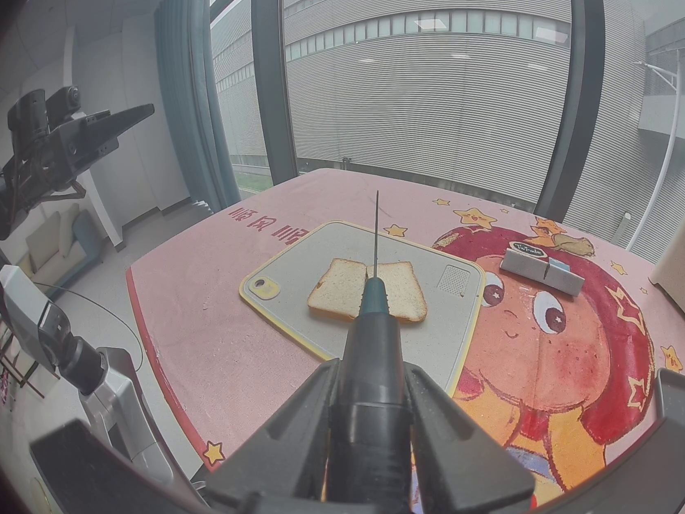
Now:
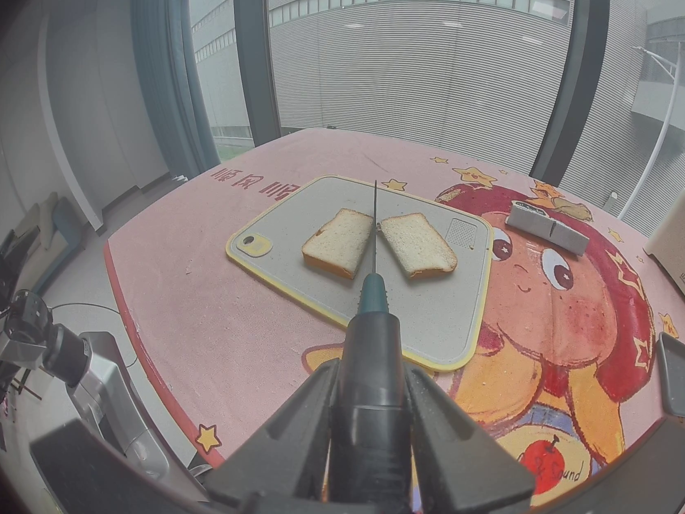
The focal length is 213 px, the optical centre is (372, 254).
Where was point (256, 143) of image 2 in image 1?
[272, 178]
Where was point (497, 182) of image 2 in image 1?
[497, 223]
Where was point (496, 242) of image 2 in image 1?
[488, 287]
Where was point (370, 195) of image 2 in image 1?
[371, 242]
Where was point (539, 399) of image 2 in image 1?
[514, 442]
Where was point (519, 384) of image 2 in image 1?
[494, 428]
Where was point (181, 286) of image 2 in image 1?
[198, 320]
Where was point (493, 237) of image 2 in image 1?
[485, 283]
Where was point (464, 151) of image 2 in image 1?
[471, 187]
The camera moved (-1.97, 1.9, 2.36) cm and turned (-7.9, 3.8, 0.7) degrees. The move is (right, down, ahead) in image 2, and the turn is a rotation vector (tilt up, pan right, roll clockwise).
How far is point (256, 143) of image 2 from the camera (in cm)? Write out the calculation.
Match in image 1: (272, 178)
Lens distortion: too large to triangulate
Estimated depth ≈ 111.0 cm
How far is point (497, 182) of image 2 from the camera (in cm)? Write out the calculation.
Match in image 1: (497, 223)
Lens distortion: too large to triangulate
Estimated depth ≈ 34.5 cm
